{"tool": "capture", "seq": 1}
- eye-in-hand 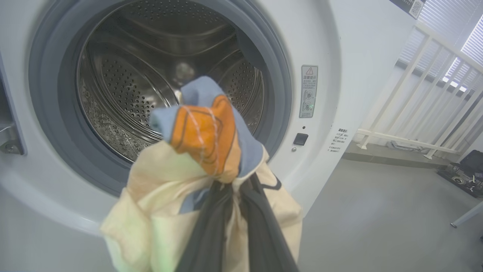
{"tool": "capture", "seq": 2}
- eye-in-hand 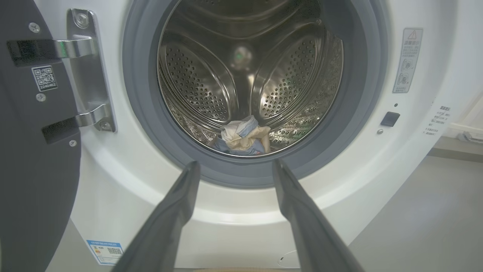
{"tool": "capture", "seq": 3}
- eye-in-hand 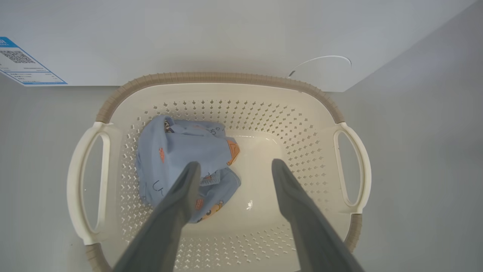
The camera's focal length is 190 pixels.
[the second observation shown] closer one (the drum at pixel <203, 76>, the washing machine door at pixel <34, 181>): the washing machine door
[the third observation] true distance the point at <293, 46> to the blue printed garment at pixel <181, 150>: 0.21 m
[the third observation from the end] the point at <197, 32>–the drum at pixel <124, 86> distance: 0.27 m
